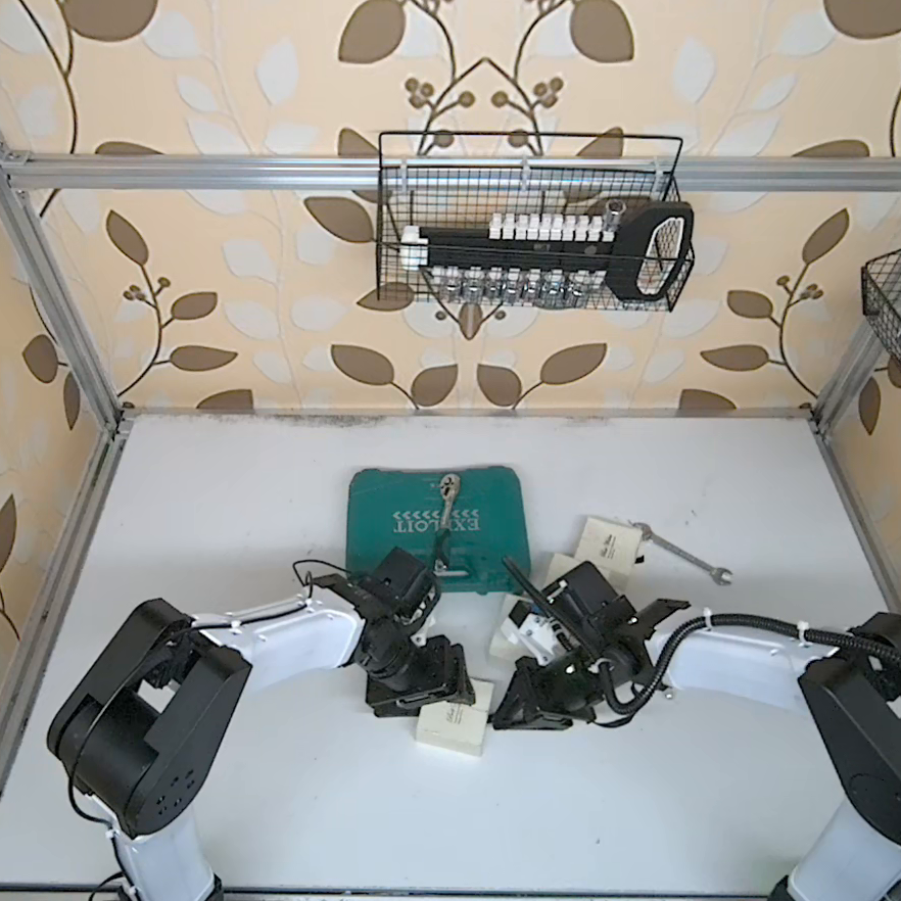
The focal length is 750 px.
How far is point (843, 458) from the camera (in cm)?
124.0
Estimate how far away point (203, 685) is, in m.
0.485
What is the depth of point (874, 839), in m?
0.522
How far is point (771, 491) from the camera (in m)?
1.132
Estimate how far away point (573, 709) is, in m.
0.802
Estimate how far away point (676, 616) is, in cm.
68.5
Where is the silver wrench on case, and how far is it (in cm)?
(448, 486), 104.8 cm
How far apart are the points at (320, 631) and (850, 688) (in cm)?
38.3
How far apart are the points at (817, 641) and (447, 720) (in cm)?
44.6
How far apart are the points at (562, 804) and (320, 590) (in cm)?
39.6
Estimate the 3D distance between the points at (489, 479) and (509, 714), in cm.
34.4
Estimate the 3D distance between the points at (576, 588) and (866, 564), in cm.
54.7
